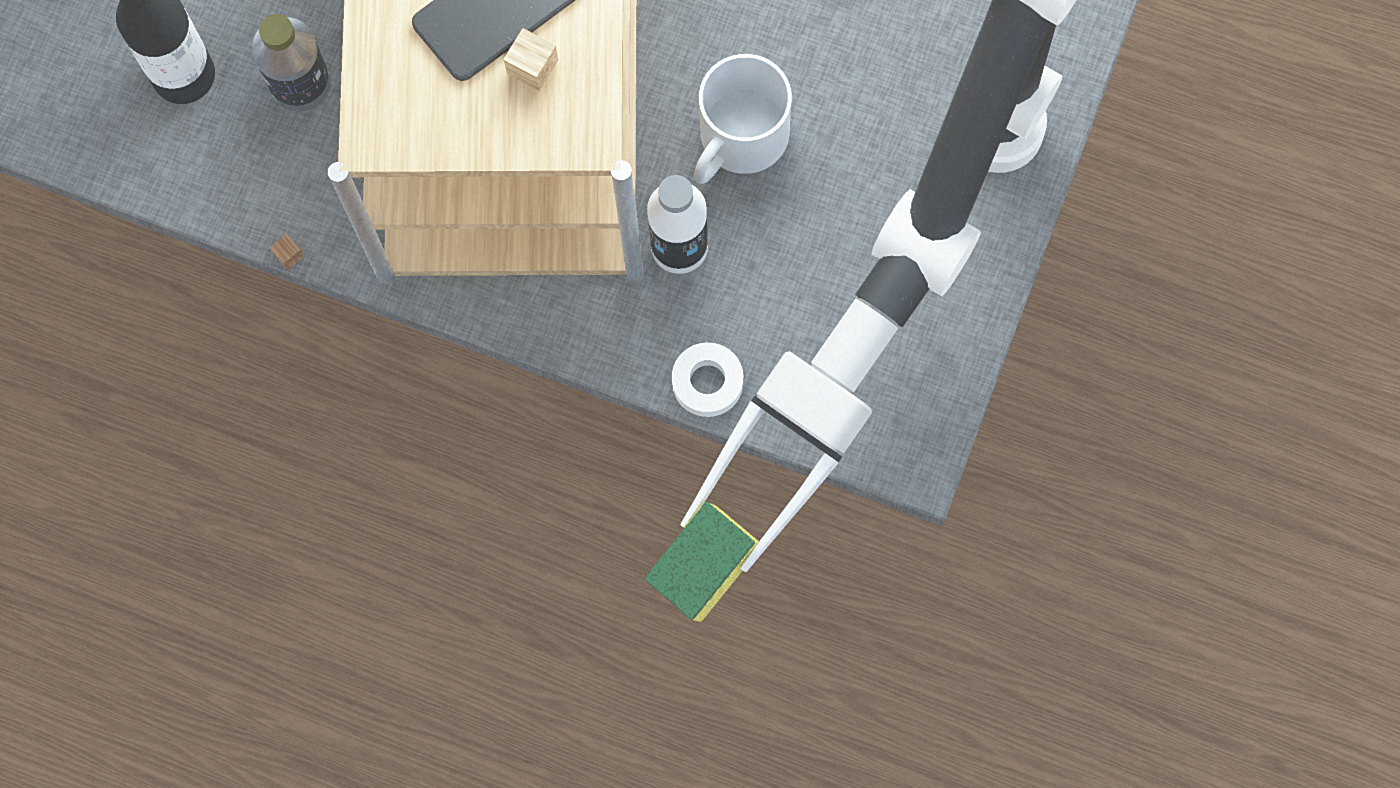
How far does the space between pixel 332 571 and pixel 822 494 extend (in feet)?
1.955

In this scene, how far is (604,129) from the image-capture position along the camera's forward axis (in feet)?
6.589

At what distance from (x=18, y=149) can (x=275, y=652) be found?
0.849 metres

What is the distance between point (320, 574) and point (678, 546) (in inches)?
38.82

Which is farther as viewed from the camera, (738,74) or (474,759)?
(474,759)

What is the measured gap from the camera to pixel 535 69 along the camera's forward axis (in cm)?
198.9

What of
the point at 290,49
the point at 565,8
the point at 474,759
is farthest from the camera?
the point at 474,759

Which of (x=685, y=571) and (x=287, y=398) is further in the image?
(x=287, y=398)

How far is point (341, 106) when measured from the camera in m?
2.017

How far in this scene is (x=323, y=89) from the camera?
7.558 ft

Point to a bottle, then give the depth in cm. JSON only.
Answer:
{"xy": [291, 63], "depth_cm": 222.4}

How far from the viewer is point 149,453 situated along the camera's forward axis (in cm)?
302.2

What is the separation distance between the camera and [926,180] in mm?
2051

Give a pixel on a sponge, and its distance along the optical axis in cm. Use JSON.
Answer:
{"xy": [702, 562], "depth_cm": 209.4}

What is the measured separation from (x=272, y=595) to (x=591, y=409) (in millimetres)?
443

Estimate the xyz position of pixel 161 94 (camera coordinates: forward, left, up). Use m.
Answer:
(2.310, 0.501, 0.278)

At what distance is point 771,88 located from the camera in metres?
2.281

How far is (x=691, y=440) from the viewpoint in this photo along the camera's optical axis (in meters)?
3.016

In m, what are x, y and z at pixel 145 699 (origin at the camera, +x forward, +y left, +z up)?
(2.946, 0.657, -0.362)
